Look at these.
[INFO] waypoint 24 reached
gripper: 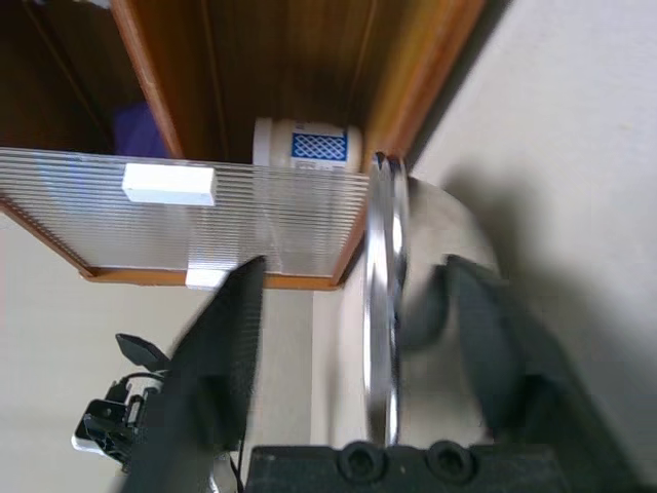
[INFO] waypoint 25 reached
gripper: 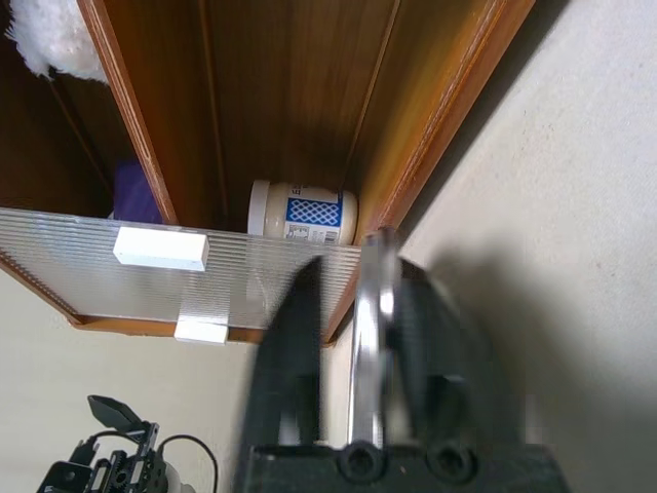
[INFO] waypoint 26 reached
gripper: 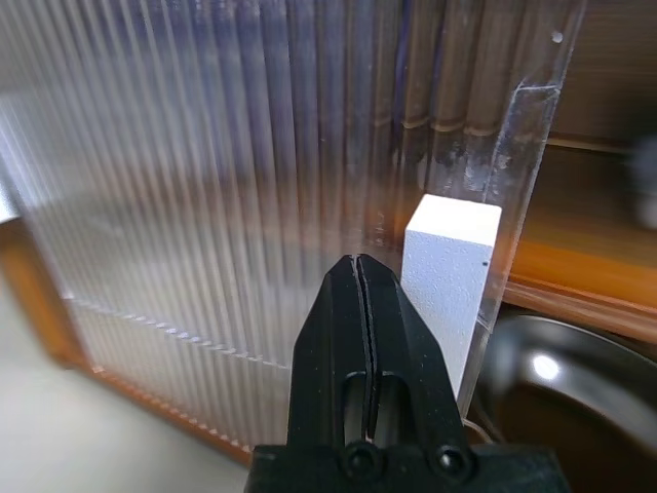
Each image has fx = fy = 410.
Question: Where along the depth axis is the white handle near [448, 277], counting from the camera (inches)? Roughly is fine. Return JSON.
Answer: {"value_in": 4}

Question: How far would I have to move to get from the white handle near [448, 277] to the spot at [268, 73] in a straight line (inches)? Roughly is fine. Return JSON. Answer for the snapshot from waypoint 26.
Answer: {"value_in": 5}

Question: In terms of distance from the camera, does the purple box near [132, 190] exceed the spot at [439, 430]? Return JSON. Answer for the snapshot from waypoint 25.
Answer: {"value": true}

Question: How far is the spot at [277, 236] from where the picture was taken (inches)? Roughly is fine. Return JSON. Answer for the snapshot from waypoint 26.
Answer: {"value_in": 9}

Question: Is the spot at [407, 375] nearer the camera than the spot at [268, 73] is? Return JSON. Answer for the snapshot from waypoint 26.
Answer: {"value": true}

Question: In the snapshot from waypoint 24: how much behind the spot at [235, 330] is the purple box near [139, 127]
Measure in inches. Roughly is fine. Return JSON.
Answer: {"value_in": 13}

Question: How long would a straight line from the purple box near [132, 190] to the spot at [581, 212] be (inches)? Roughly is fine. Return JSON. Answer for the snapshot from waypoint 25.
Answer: {"value_in": 16}

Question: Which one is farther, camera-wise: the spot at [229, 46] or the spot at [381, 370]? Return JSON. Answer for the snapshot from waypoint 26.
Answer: {"value": "spot at [229, 46]"}

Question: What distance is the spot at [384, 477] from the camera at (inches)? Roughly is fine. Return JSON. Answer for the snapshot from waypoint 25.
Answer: {"value_in": 2}

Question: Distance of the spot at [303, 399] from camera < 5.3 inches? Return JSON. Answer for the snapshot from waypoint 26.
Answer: {"value": true}

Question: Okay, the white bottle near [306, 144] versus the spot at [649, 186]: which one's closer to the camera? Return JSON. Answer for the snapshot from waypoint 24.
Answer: {"value": "spot at [649, 186]"}

